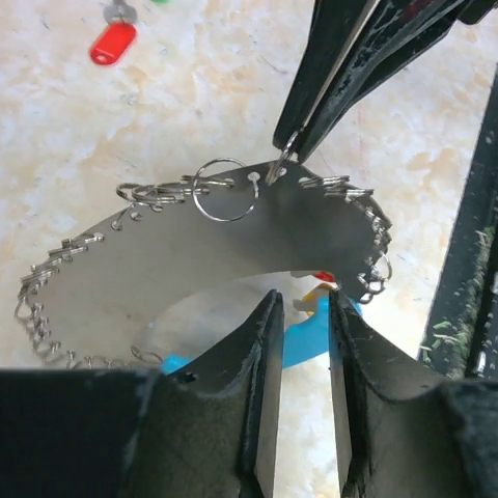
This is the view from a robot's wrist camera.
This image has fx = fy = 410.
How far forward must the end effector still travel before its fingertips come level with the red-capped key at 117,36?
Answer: The red-capped key at 117,36: 10.1 inches.
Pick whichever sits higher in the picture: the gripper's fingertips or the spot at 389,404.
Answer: The gripper's fingertips are higher in the picture.
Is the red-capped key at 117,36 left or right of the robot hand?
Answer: Left, judging by the image.
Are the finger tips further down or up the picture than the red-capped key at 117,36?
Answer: The finger tips are further down in the picture.
